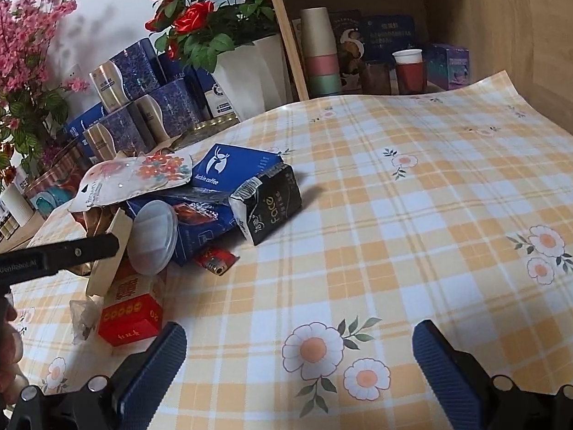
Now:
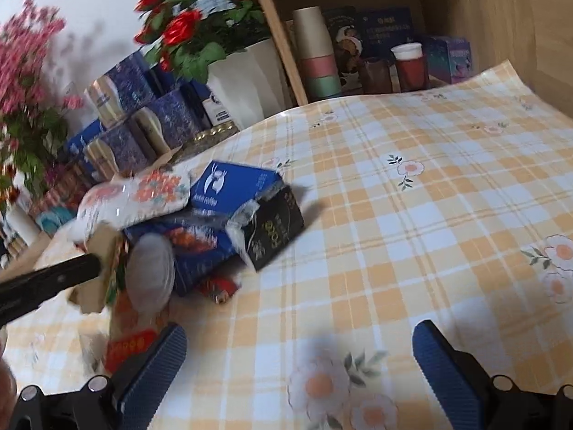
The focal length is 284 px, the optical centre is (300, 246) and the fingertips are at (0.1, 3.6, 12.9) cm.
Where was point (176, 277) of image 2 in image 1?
[177, 244]
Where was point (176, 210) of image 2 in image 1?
[178, 186]
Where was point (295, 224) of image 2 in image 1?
[294, 203]
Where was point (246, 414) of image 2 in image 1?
[240, 377]
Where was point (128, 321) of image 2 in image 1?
[126, 288]
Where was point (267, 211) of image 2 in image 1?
[269, 188]
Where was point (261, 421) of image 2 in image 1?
[255, 383]
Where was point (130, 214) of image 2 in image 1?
[132, 189]
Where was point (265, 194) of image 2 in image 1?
[267, 173]
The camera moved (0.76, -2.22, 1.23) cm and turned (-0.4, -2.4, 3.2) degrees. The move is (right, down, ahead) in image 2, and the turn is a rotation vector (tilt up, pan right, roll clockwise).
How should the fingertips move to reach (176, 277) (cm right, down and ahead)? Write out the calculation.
In image 1: (177, 244)
Lens distortion: small
Corrected for the turn = (177, 244) rotated by (0.4, 2.4, -3.2) degrees = (191, 248)
Shift in y = 248 − 277 = -29 px
Pixels from centre = 248 − 246 = 2 px
Depth = (focal length × move down − pixels from centre × move ahead) ÷ shift = (284 × (-2.22) − 2 × 1.23) ÷ (-29) = (-630.48 − 2.46) ÷ (-29) = -632.94 ÷ (-29) = 21.8 cm
Right of the camera ≈ -10.3 cm
Down from the camera ≈ 2.6 cm
From the fingertips = (right, down, depth) − fingertips = (-10.3, 2.6, 21.8) − (0.1, 3.6, 12.9) = (-10.4, -1.0, 8.9) cm
Between the fingers? no
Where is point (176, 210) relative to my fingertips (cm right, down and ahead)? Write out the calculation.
In image 1: (178, 186)
Lens distortion: too large to triangulate
Depth ≈ 29.0 cm
Right of the camera ≈ -13.8 cm
Down from the camera ≈ -3.9 cm
From the fingertips = (right, down, depth) − fingertips = (-13.8, -3.9, 29.0) − (0.1, 3.6, 12.9) = (-13.9, -7.5, 16.1) cm
Between the fingers? no
